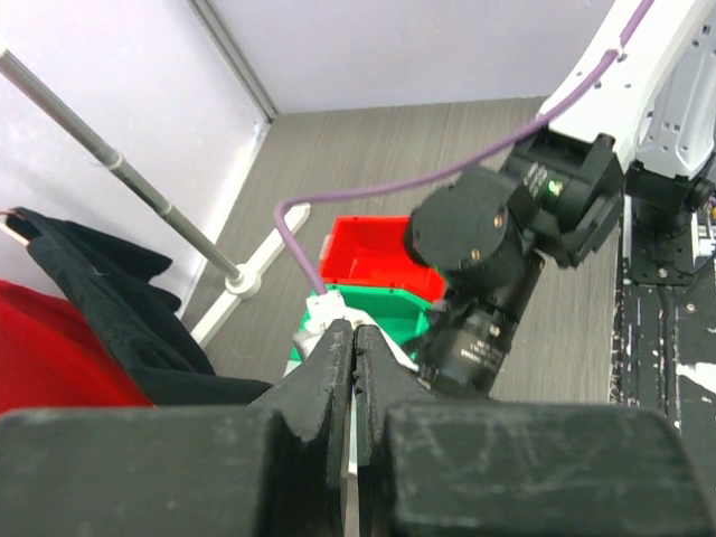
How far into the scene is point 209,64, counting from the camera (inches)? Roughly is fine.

37 inches.

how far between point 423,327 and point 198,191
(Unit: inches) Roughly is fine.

21 inches.

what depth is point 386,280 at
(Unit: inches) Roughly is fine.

30 inches.

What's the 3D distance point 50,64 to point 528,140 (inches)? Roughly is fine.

27 inches.

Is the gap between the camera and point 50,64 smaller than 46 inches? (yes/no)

Yes.

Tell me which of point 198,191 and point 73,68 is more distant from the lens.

Point 198,191.

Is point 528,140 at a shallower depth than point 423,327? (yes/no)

Yes.

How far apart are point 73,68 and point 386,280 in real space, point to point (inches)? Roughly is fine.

22 inches.

